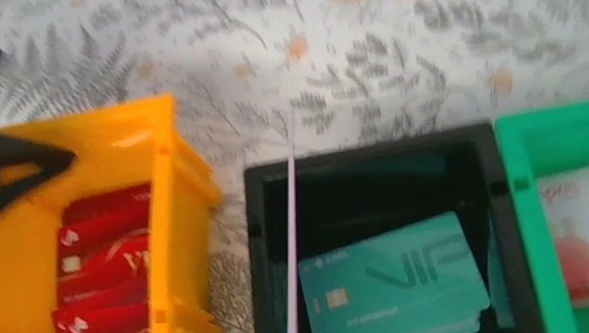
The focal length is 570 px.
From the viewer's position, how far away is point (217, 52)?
0.422 m

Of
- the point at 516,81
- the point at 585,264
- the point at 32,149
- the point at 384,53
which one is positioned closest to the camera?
the point at 585,264

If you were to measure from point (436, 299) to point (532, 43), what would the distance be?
0.584 ft

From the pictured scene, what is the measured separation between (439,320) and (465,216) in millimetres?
58

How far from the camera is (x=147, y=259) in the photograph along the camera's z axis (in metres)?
0.344

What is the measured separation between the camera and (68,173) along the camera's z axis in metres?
0.355

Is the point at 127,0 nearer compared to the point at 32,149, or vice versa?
the point at 32,149

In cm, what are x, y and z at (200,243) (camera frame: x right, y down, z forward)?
(-5.6, 4.6, 33.9)

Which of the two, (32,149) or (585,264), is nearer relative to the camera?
(585,264)

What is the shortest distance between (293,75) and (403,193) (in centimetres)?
13.7

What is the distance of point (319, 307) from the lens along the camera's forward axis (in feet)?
1.006

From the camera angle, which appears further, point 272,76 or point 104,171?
point 272,76

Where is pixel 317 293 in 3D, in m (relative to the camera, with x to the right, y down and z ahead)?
(0.013, 0.070, 0.310)

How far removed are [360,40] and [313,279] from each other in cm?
17.2

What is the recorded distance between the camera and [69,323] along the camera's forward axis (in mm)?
339

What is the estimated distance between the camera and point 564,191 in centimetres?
27.8

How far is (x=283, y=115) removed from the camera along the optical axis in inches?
15.20

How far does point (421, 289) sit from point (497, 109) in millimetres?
126

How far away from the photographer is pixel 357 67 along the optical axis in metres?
0.388

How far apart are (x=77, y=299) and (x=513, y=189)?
0.258 m

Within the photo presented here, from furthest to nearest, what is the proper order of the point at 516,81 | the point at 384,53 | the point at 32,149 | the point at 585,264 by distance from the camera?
the point at 384,53
the point at 516,81
the point at 32,149
the point at 585,264

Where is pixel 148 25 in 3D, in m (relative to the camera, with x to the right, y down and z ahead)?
(-0.114, -0.109, 0.450)

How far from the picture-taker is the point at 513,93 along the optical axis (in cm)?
35.2
